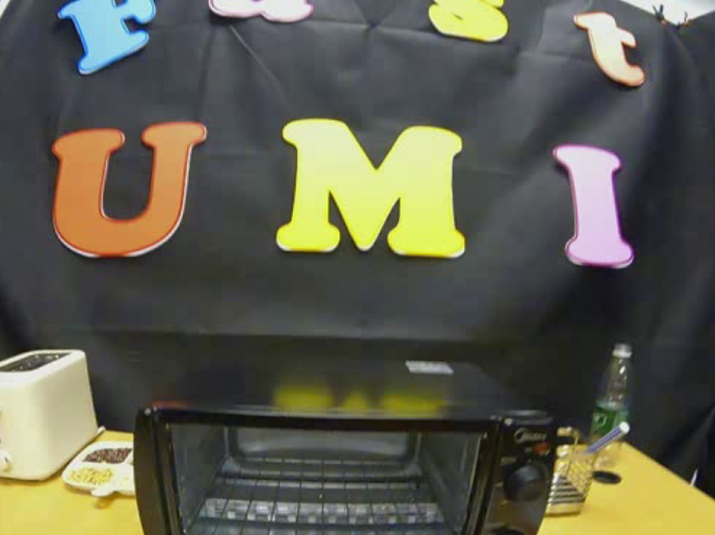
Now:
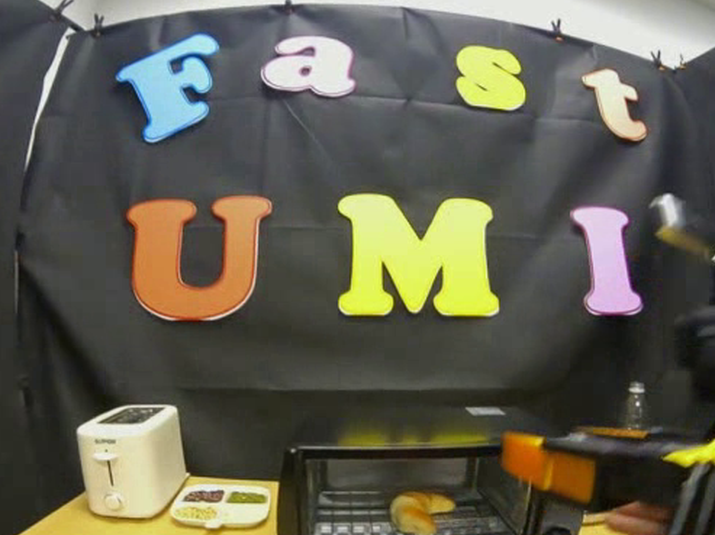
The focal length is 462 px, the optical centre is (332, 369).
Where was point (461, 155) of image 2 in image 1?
[429, 83]
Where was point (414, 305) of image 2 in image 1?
[364, 241]
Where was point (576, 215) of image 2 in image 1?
[560, 153]
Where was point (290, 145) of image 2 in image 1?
[234, 70]
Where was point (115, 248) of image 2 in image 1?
[38, 183]
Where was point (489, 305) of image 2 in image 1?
[453, 244]
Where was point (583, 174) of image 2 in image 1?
[571, 113]
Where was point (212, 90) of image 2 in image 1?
[155, 19]
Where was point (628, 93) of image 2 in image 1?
[626, 38]
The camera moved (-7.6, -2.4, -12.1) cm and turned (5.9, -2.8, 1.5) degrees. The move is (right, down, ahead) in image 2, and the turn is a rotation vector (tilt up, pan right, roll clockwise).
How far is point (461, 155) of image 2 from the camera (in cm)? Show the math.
In image 1: (429, 83)
Lens distortion: too large to triangulate
Estimated depth ≈ 88.2 cm
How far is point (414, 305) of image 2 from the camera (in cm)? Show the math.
In image 1: (364, 241)
Lens distortion: too large to triangulate
Estimated depth ≈ 89.6 cm
